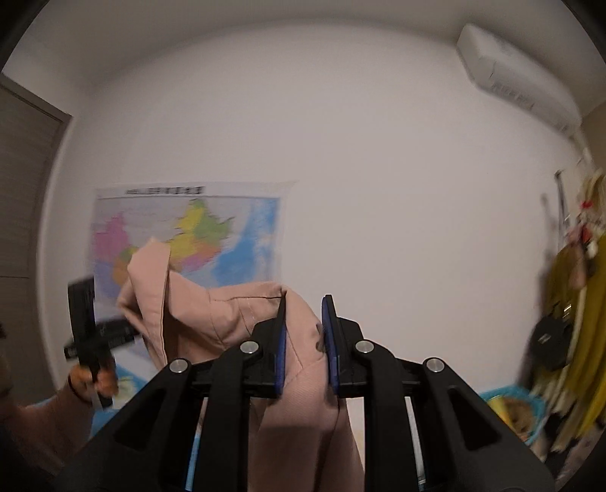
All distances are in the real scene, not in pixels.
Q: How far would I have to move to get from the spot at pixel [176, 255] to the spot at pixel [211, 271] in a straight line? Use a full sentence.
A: In the real scene, the spot at pixel [176, 255] and the spot at pixel [211, 271] are separated by 0.150 m, point to point.
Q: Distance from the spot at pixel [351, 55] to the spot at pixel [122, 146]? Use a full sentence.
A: Between the spot at pixel [122, 146] and the spot at pixel [351, 55], the distance is 1.127 m.
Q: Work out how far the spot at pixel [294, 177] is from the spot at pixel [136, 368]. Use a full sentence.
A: Going straight from the spot at pixel [294, 177] to the spot at pixel [136, 368] covers 0.899 m.
